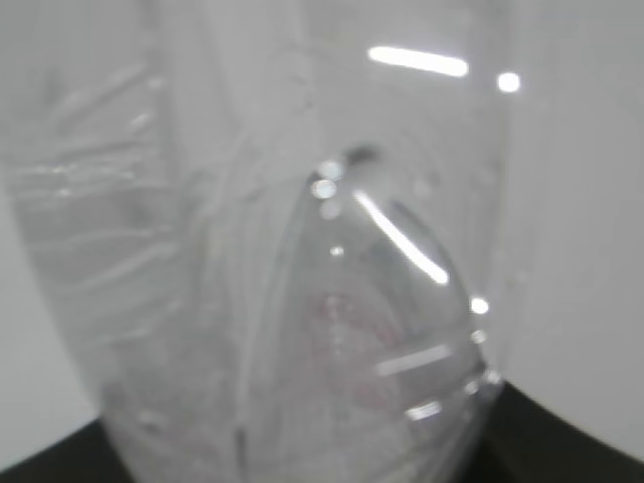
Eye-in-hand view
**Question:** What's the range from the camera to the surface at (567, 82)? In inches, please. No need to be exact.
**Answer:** around 14 inches

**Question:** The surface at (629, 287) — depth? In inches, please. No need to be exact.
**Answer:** around 13 inches

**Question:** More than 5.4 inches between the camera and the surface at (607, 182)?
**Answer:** yes

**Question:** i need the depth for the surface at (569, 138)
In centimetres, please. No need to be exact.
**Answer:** around 35 centimetres

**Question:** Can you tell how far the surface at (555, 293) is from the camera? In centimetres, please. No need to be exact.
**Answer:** around 33 centimetres

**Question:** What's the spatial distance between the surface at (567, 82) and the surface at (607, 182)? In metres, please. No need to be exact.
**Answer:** around 0.08 metres

